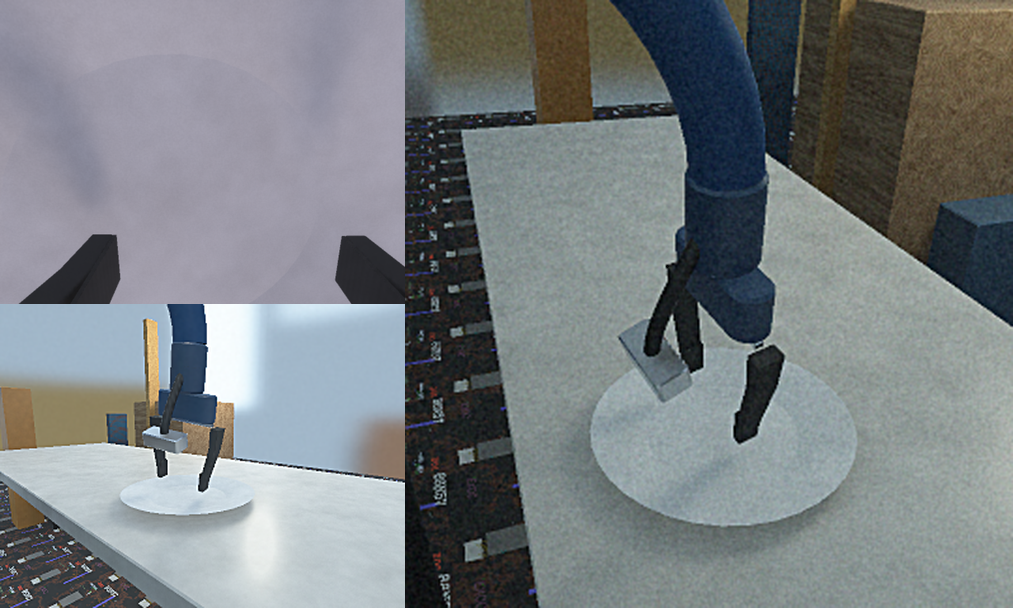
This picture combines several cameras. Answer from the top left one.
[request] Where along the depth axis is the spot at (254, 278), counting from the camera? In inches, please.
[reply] 5 inches
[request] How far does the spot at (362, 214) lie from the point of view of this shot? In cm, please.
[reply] 13 centimetres
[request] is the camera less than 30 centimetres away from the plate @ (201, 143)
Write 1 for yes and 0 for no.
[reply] 1
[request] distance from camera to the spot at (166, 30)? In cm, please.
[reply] 9 centimetres
